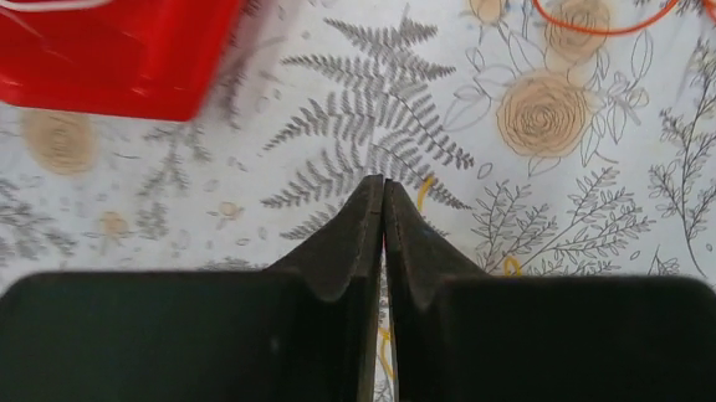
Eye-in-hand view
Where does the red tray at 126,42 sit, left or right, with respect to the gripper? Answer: left
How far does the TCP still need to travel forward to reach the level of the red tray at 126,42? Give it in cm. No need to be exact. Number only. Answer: 8
